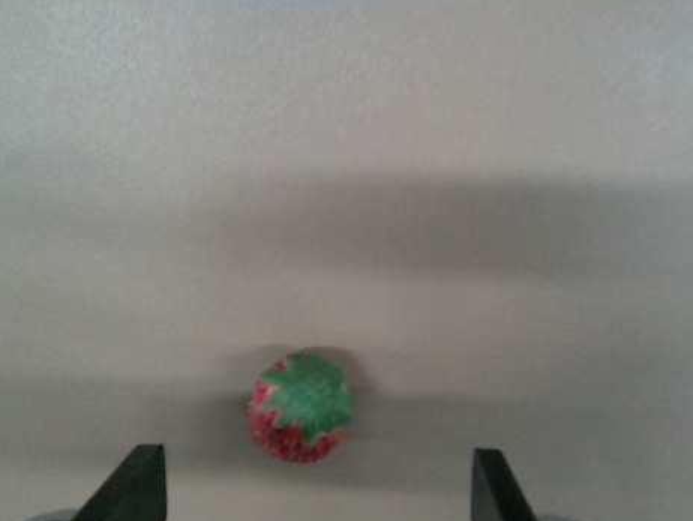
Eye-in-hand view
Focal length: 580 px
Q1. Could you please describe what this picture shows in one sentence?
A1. A red strawberry with a green leafy top, possibly a toy, rests on a plain pale surface between the two dark fingers of a gripper, with soft shadows across the surface.

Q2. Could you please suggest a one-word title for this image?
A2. Strawberry

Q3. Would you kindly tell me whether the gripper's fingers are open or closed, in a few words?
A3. Open, spread apart.

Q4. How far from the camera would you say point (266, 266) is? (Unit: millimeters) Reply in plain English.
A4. Somewhere near 190 millimetres.

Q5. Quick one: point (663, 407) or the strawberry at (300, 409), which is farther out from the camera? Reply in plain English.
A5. Point (663, 407), I'd say.

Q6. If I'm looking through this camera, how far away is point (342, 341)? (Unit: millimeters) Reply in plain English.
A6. It's about 196 millimetres away.

